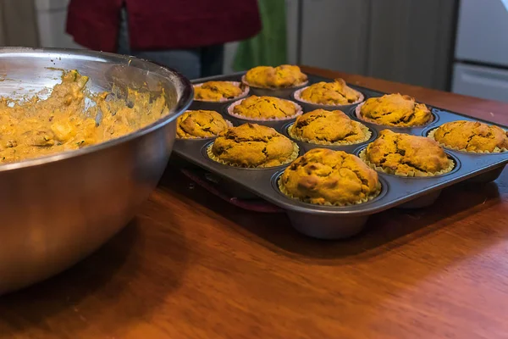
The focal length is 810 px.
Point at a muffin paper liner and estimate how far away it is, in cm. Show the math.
Pixel: (327, 202)
Opposite edges: (278, 189), (376, 197)
Size in pixels = sqrt((376 - 278)^2 + (197 - 189)^2) = 98 px
Real size: about 6.8 cm
Distance from the camera = focal length * real size / size in pixels = 810 * 6.8 / 98 = 56.2 cm
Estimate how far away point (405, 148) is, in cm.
60.0
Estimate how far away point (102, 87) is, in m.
0.596
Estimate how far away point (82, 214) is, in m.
0.447
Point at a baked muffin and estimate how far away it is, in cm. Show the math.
Pixel: (329, 179)
Opposite edges: (280, 176), (378, 181)
Size in pixels = sqrt((378 - 280)^2 + (181 - 176)^2) = 98 px
Real size: about 6.7 cm
Distance from the camera = focal length * real size / size in pixels = 810 * 6.7 / 98 = 55.4 cm
